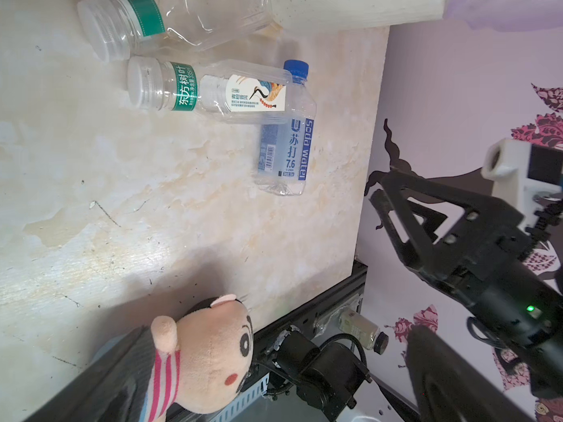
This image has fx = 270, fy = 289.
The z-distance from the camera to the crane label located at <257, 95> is twenty-seven centimetres.
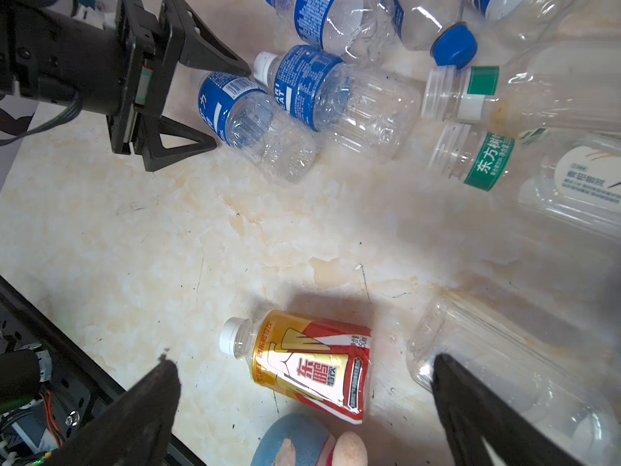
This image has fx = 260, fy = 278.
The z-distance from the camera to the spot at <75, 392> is thirty-one centimetres.
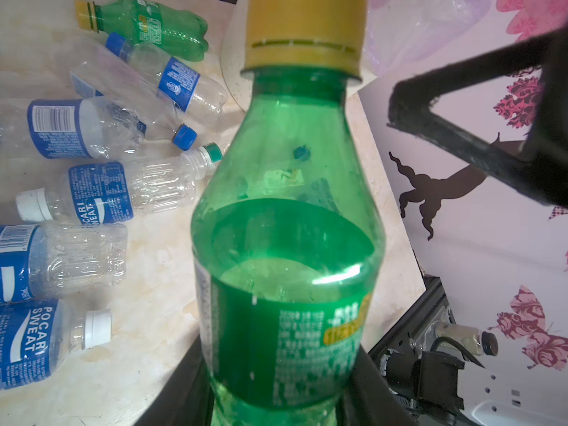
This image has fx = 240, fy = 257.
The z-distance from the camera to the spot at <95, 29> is twenty-eight centimetres.
